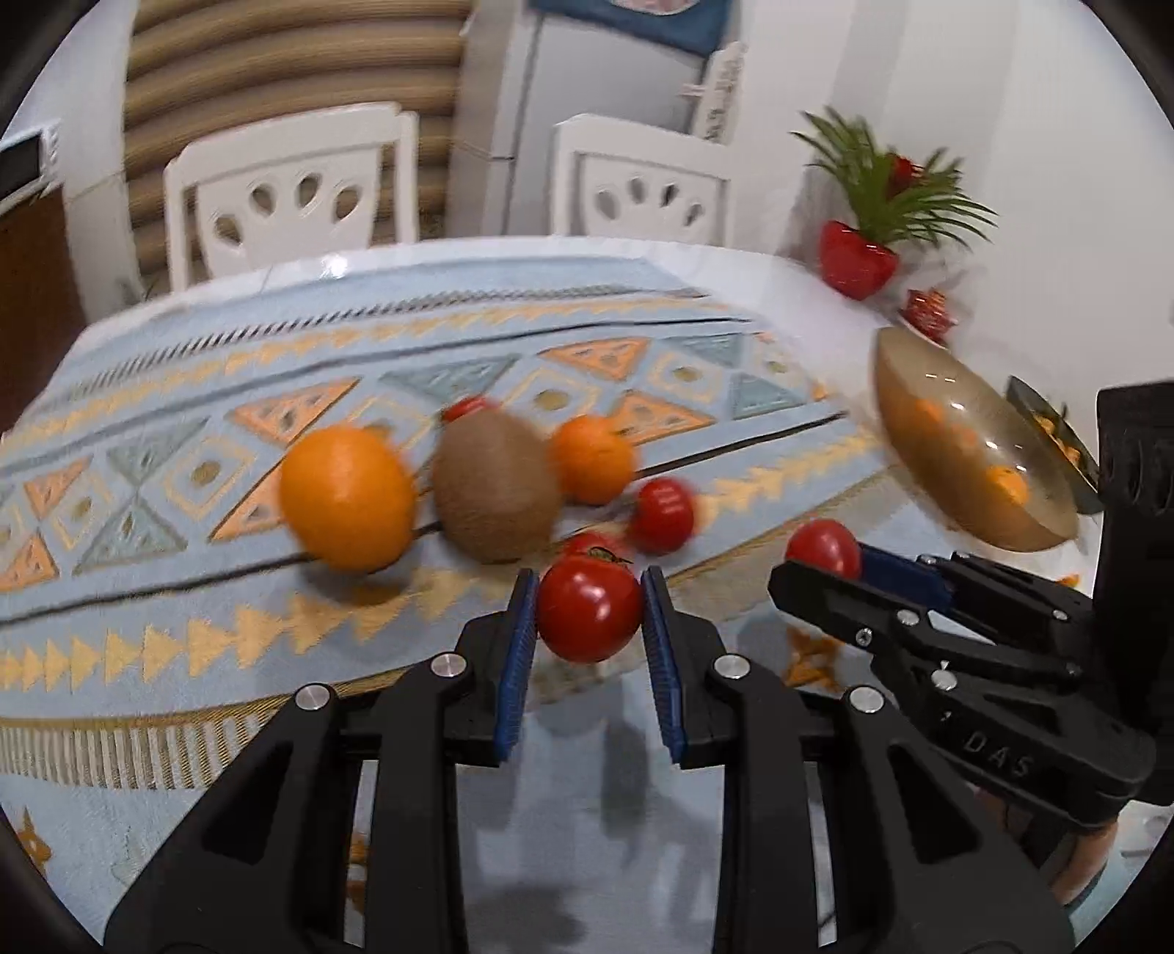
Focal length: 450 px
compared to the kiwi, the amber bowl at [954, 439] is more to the right in this shot.
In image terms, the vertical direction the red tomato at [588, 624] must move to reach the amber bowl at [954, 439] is up.
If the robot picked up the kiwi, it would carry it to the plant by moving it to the right in the frame.
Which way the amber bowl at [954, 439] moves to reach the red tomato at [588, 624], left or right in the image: left.
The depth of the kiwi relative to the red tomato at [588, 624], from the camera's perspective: farther.
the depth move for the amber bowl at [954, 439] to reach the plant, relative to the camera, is farther
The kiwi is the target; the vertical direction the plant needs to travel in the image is down.
